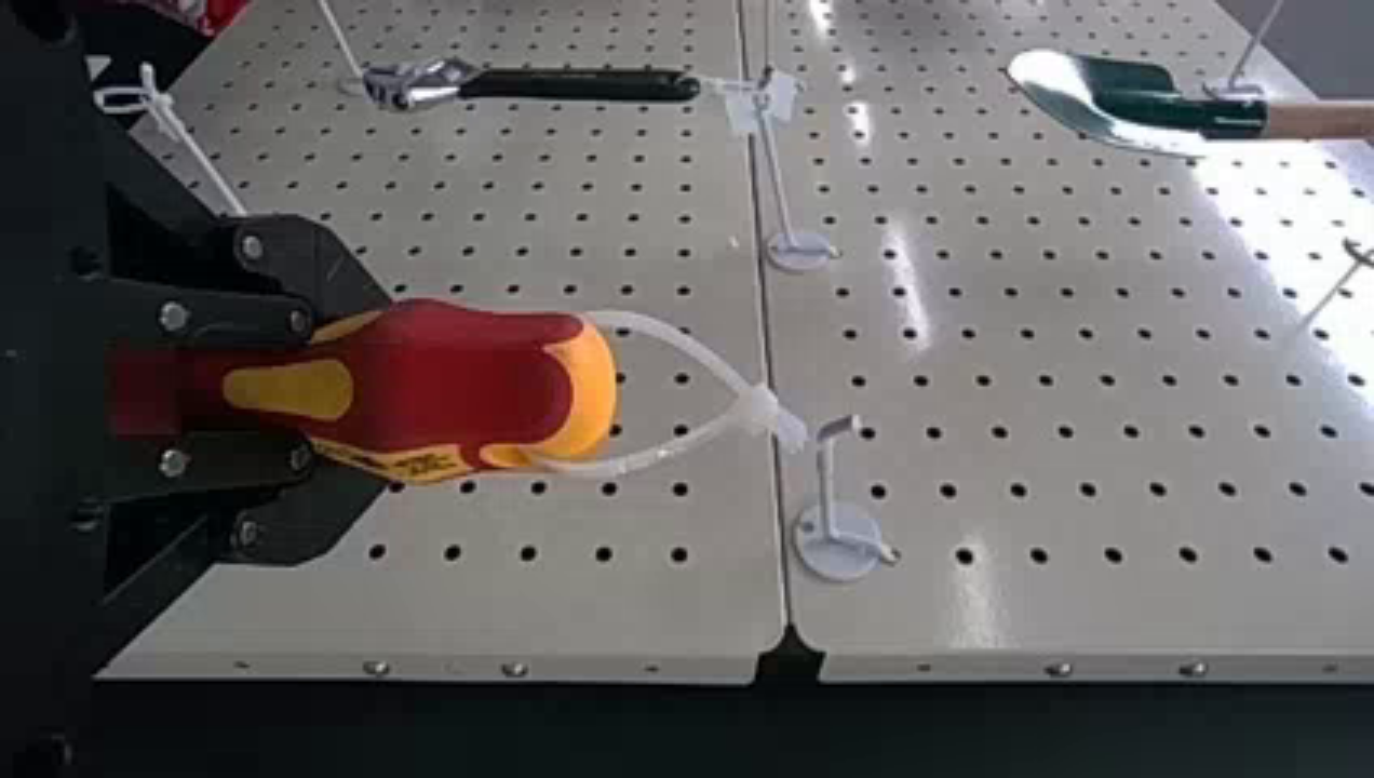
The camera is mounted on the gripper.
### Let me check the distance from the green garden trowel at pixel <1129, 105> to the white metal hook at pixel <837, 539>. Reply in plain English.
Around 23.2 centimetres, point to point.

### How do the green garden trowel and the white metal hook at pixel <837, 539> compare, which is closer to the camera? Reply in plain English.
The nearer one is the white metal hook.

